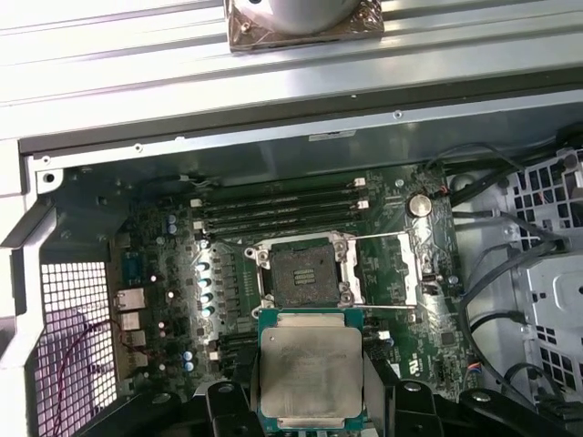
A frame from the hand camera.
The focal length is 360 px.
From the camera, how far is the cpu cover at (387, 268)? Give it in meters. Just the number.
0.33
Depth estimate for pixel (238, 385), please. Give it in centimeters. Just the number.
11
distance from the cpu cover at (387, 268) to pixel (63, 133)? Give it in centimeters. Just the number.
27
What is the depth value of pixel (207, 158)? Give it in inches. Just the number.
10
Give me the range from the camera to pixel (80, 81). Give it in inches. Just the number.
15
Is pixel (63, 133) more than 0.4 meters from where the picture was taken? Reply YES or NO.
NO
